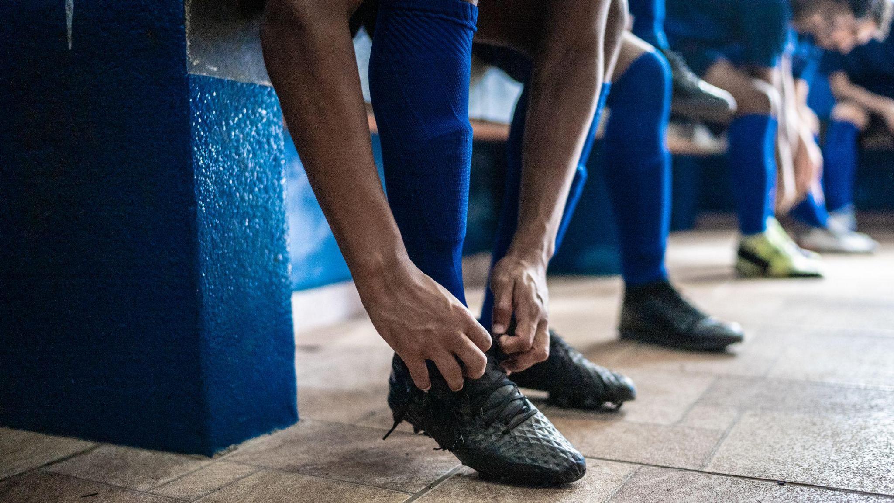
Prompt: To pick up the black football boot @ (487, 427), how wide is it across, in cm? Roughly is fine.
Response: 10 centimeters

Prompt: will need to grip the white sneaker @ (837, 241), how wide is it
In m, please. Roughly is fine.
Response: 0.09 meters

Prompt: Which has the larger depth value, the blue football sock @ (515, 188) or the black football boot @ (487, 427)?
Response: the blue football sock

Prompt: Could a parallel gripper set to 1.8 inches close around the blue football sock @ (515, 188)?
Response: no

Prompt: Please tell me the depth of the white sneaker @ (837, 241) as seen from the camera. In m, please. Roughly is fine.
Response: 3.29 meters

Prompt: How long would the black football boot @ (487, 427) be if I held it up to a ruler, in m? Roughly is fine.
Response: 0.24 meters

